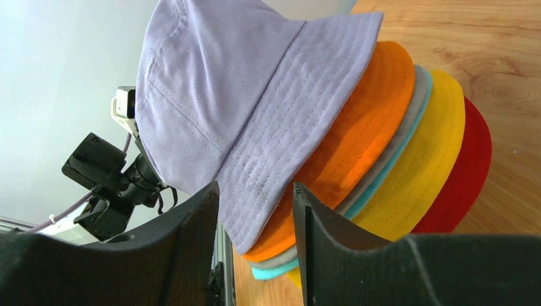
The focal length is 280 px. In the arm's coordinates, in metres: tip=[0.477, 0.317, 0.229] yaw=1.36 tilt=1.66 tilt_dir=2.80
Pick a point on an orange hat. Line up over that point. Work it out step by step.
Orange hat: pixel (340, 160)
Spot straight below the gripper: (271, 193)
Gap right in the image ≈ 0.035 m
Gap up in the image ≈ 0.008 m
Image right, in the arm's axes = (cos(yaw), sin(yaw)) = (cos(1.36), sin(1.36)) = (0.209, 0.978)
Image up, in the arm's axes = (-sin(yaw), cos(yaw)) = (-0.978, 0.209)
Move = gap right × image right + gap up × image up = 0.035 × (0.209, 0.978) + 0.008 × (-0.978, 0.209) = (-0.001, 0.036) m
New position = tip + move = (0.477, 0.317) + (-0.001, 0.036) = (0.476, 0.353) m
Distance to move = √((-0.001)² + 0.036²) = 0.036 m
Lined up before moving (within 0.02 m)? 0.036 ≥ 0.02, so no
